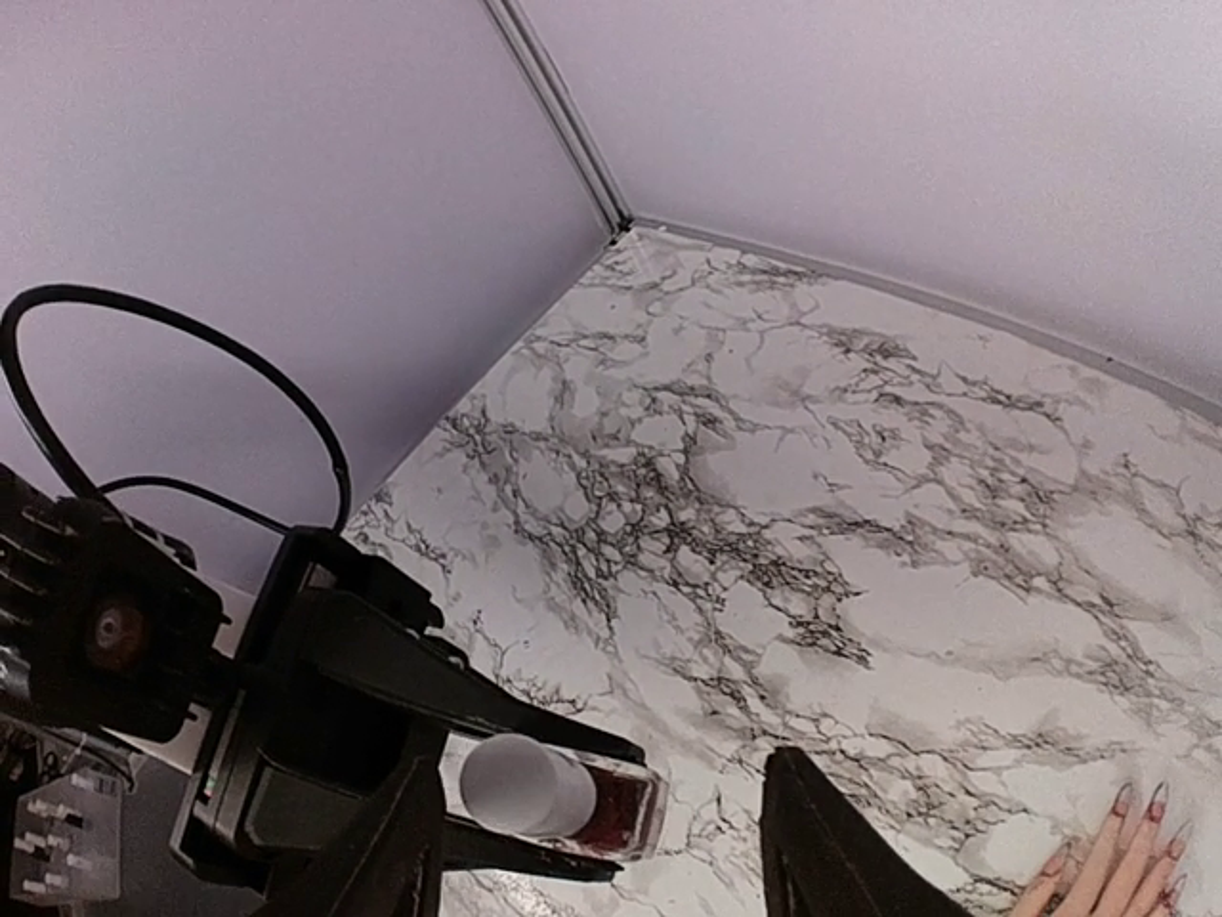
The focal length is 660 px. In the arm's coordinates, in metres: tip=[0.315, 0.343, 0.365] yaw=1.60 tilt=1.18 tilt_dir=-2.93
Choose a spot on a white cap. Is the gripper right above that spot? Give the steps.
White cap: pixel (520, 788)
Where the gripper would land: (660, 809)
Error right in the image: about -0.010 m
Error up in the image: about -0.001 m
Image right, in the arm's axes = (cos(yaw), sin(yaw)) = (cos(1.60), sin(1.60)) = (-0.029, 1.000)
Image up, in the arm's axes = (-sin(yaw), cos(yaw)) = (-1.000, -0.029)
Move = error right * image right + error up * image up = -0.010 * (-0.029, 1.000) + (-0.001) * (-1.000, -0.029) = (0.001, -0.010) m
Target = tip + move = (0.315, 0.343) + (0.001, -0.010) = (0.316, 0.333) m
Distance to move = sqrt(0.001^2 + (-0.010)^2) = 0.010 m
Lined up (within 0.02 m)? 0.010 < 0.02, so yes
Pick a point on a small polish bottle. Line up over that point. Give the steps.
Small polish bottle: pixel (596, 807)
Where the gripper would land: (660, 809)
Error right in the image: about -0.010 m
Error up in the image: about 0.000 m
Image right, in the arm's axes = (cos(yaw), sin(yaw)) = (cos(1.60), sin(1.60)) = (-0.029, 1.000)
Image up, in the arm's axes = (-sin(yaw), cos(yaw)) = (-1.000, -0.029)
Move = error right * image right + error up * image up = -0.010 * (-0.029, 1.000) + 0.000 * (-1.000, -0.029) = (0.000, -0.010) m
Target = tip + move = (0.315, 0.343) + (0.000, -0.010) = (0.315, 0.333) m
Distance to move = sqrt(0.000^2 + (-0.010)^2) = 0.010 m
Already lined up (within 0.02 m)? 0.010 < 0.02, so yes
